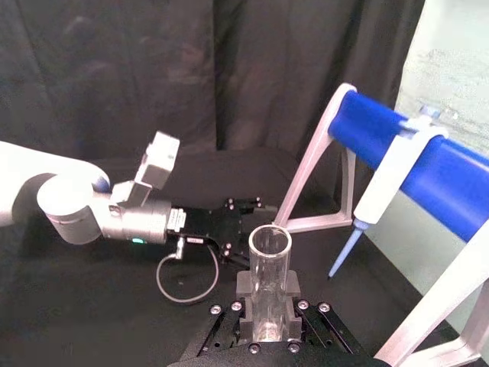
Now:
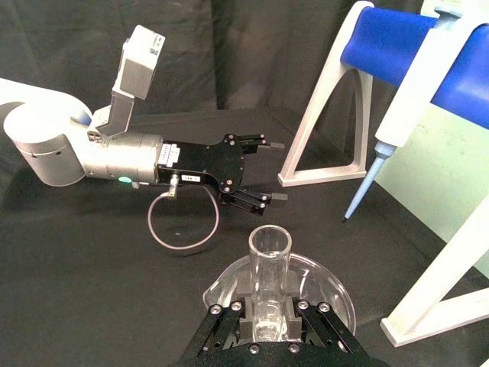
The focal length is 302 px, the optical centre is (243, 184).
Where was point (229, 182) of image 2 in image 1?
[228, 246]
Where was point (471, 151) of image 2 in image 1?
hidden
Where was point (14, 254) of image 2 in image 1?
[35, 302]
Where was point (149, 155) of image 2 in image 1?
[160, 222]
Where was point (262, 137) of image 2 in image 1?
[258, 200]
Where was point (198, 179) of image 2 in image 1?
[201, 241]
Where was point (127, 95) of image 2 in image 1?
[147, 185]
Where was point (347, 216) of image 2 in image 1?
[330, 275]
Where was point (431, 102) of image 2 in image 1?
[400, 189]
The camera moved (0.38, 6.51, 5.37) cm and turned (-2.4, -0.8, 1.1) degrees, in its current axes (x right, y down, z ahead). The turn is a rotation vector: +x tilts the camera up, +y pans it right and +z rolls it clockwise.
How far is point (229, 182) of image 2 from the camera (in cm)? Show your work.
In image 1: (228, 246)
Lens distortion: small
With the camera's turn undone = (228, 246) rotated by (2.4, 0.8, -1.1) degrees = (233, 233)
Disparity in y = 233 − 182 = 51 px
Pixels from centre = 233 − 184 = 49 px
Depth = (focal length × move down − pixels from centre × move ahead) / disparity = (302 × 6.51 − 49 × 5.37) / 51 = (1966.02 − 263.13) / 51 = 1702.89 / 51 = 33.4 cm
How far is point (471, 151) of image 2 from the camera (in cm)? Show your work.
In image 1: hidden, so can't triangulate
Depth by eye ≈ 65.2 cm
